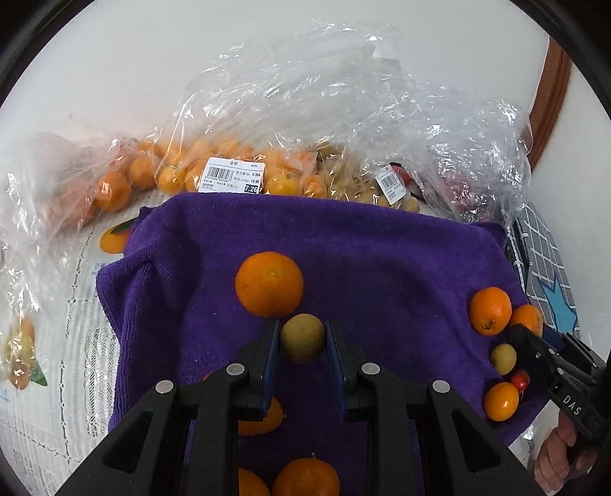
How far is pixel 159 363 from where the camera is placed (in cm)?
9.9

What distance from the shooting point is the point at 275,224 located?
0.169 meters

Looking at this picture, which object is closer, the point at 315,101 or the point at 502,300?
the point at 502,300

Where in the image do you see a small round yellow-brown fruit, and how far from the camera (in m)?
[303, 338], 0.104 m

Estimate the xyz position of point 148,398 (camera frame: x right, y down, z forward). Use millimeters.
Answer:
(-50, 44, 56)

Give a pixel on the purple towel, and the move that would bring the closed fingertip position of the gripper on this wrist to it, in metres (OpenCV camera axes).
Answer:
(382, 267), offset (0.067, -0.032, 0.055)

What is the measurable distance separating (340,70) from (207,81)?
14.5cm

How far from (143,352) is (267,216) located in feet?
0.397

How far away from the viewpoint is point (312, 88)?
20.2cm

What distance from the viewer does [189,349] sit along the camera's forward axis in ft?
0.394

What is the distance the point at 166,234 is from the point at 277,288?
76mm

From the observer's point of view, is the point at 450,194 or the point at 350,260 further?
the point at 450,194

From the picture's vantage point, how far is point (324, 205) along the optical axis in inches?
6.80

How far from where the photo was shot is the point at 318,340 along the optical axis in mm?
106

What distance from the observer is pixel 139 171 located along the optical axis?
7.28 inches

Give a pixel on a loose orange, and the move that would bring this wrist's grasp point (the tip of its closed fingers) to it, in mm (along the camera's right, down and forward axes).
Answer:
(269, 284), offset (-17, -24, -4)

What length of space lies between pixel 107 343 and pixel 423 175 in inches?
12.82

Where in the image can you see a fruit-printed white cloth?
[57,324]

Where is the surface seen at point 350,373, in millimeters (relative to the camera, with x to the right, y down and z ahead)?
(17, 38, 75)

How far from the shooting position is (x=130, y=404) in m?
0.070
